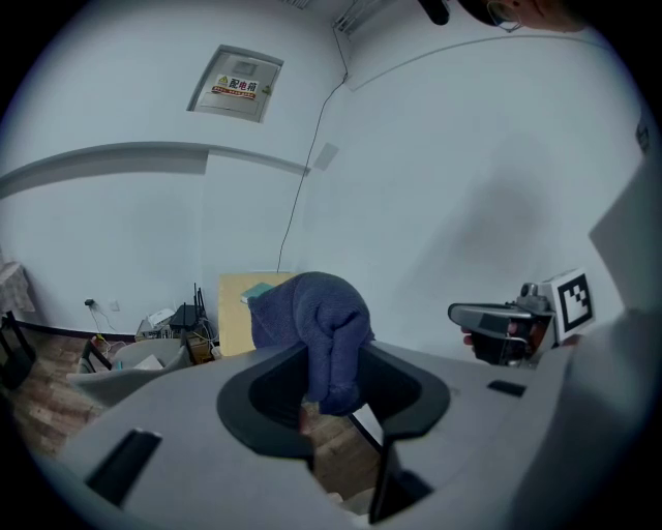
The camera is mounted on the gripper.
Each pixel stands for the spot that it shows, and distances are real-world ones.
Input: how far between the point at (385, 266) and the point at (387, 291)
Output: 0.109 m
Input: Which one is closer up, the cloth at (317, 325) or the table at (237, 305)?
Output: the cloth
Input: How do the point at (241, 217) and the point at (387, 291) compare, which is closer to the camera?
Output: the point at (387, 291)
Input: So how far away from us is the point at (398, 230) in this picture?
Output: 0.612 m
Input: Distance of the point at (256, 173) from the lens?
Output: 0.861 m
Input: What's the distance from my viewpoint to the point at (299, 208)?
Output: 1.113 m
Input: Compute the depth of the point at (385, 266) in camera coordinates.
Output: 0.664 m
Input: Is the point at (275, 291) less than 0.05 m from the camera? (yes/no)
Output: no
